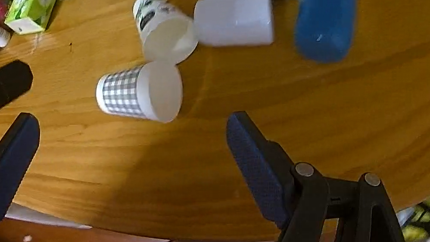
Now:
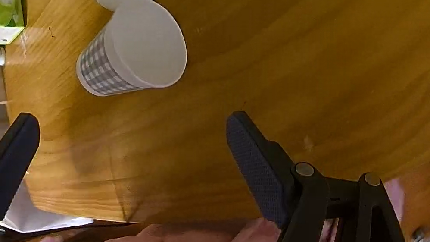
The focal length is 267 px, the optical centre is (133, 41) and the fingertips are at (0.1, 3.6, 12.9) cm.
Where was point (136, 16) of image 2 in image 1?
[164, 71]
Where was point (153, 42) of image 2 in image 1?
[166, 90]
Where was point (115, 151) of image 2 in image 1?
[87, 158]
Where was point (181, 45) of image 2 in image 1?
[179, 101]
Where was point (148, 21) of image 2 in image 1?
[169, 78]
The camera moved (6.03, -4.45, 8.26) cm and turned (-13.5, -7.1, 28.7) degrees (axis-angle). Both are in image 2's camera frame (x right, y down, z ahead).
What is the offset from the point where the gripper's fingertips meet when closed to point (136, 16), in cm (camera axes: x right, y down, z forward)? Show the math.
Match in image 1: (164, 71)
Lens distortion: small
With the camera's turn undone = (164, 71) rotated by (13.5, 7.1, -28.7) degrees = (193, -17)
Disparity in x = 193 - 136 = 57 px
Pixels from centre = 193 - 133 = 60 px
Depth = (focal length * move right - pixels from centre * move ahead) / disparity = (267 * 6.03 - 60 * 8.26) / 57 = (1610.01 - 495.6) / 57 = 1114.41 / 57 = 19.6 cm
Right of the camera = (x - centre x) * depth / focal length = (136 - 133) * 19.6 / 267 = 0.2 cm
Down from the camera = (y - centre y) * depth / focal length = (16 - 41) * 19.6 / 267 = -1.8 cm
From the fingertips = (right, down, depth) - fingertips = (0.2, -1.8, 19.6) - (0.1, 3.6, 12.9) = (0.1, -5.4, 6.7) cm
Is that point where the fingertips would close? no
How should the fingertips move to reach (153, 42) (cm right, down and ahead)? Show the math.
Match in image 1: (166, 90)
Lens distortion: small
With the camera's turn undone = (166, 90) rotated by (13.5, 7.1, -28.7) degrees = (203, -1)
Disparity in x = 203 - 153 = 50 px
Pixels from centre = 203 - 133 = 70 px
Depth = (focal length * move right - pixels from centre * move ahead) / disparity = (267 * 6.03 - 70 * 8.26) / 50 = (1610.01 - 578.2) / 50 = 1031.81 / 50 = 20.6 cm
Right of the camera = (x - centre x) * depth / focal length = (153 - 133) * 20.6 / 267 = 1.5 cm
Down from the camera = (y - centre y) * depth / focal length = (42 - 41) * 20.6 / 267 = 0.1 cm
From the fingertips = (right, down, depth) - fingertips = (1.5, 0.1, 20.6) - (0.1, 3.6, 12.9) = (1.4, -3.5, 7.7) cm
Is that point where the fingertips would close? no
